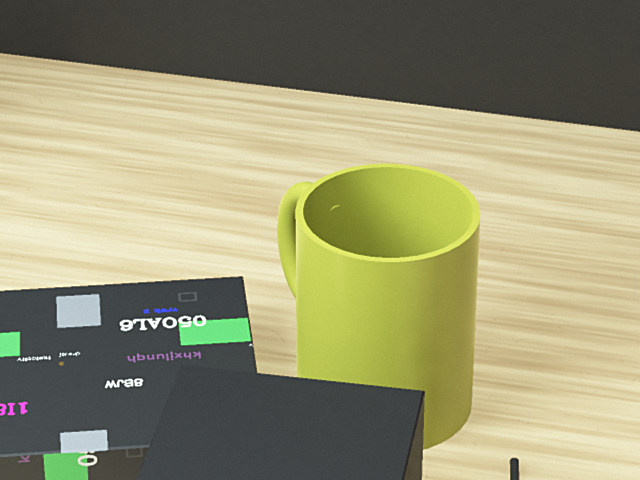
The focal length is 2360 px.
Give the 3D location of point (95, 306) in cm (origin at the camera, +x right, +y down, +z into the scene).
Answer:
(-10.2, 3.0, 107.4)

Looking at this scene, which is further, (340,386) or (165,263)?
(165,263)

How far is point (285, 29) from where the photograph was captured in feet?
4.201

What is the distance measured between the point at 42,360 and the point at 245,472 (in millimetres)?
174

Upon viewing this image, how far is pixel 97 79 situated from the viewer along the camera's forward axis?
130.9cm

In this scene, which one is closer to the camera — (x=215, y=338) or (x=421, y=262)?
(x=421, y=262)

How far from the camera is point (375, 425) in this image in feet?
3.021

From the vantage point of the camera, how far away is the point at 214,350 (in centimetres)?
104.5

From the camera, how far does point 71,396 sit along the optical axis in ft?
3.335

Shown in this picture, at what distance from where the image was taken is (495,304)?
112.5cm

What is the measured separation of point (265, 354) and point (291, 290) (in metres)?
0.033

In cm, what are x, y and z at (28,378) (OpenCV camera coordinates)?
(-12.7, 6.0, 102.7)

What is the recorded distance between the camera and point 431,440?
1030mm

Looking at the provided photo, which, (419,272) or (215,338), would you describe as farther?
(215,338)

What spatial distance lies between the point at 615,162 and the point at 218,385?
1.195 ft

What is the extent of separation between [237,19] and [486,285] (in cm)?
23.9

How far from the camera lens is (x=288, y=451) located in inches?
35.71
